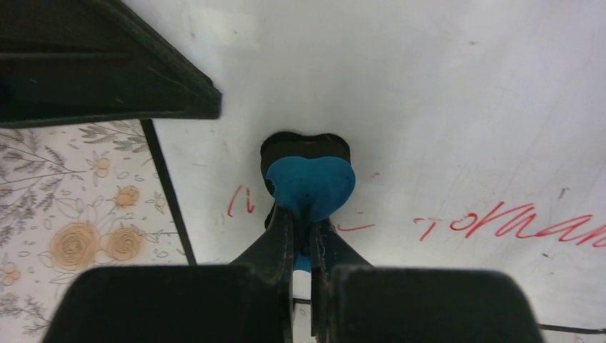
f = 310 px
> Report the depth value at the surface at (x=104, y=130). In inches, please.
It's 10.9 in away.
> distance camera the surface at (x=350, y=91)
In inches, please.
It's roughly 4.6 in from the lens.
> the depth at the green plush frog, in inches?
I can't spot any green plush frog.
> Locate a blue eraser and estimate the distance from the camera (inches).
(x=311, y=181), 4.6 in
